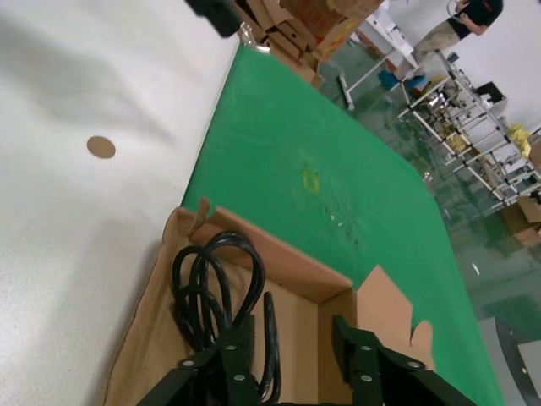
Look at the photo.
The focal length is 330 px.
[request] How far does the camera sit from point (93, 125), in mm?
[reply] 325 mm
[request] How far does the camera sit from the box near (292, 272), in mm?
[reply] 343 mm
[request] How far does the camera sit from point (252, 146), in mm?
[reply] 465 mm
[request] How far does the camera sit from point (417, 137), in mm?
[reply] 4137 mm
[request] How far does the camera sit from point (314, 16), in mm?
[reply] 1621 mm
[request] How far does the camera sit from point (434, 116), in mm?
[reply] 4349 mm
